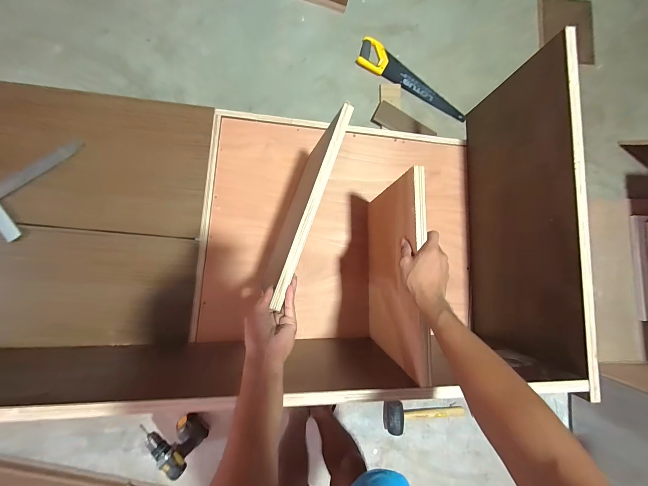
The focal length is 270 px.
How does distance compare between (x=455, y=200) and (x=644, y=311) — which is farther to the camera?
(x=644, y=311)

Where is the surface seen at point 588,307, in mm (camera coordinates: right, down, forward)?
(498, 121, 517)

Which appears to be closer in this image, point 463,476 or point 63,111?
point 63,111

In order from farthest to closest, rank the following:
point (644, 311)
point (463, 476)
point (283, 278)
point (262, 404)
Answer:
point (644, 311) > point (463, 476) > point (283, 278) > point (262, 404)

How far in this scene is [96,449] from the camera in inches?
39.83

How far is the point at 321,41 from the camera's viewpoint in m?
1.22

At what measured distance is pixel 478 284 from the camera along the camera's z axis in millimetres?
823

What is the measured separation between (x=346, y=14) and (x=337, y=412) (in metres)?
1.72

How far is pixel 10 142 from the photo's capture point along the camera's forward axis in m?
0.78

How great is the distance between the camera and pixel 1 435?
985 mm

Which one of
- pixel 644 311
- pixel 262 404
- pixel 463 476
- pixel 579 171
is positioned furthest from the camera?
pixel 644 311

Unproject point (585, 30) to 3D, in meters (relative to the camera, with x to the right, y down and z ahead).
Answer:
(1.244, -1.013, 1.306)

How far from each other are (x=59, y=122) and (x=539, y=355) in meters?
1.40

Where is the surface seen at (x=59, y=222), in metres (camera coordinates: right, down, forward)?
(-0.764, -0.058, 0.793)

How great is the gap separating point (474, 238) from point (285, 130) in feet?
2.20

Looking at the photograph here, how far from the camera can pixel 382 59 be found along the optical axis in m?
1.22

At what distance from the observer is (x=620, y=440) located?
1.07m

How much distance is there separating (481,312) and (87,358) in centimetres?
107.3

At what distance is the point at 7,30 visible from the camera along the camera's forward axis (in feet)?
3.53

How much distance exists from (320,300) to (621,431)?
4.349 feet

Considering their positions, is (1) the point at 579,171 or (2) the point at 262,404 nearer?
(2) the point at 262,404

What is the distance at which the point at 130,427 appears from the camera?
104.5cm

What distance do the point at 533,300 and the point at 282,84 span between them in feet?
3.94
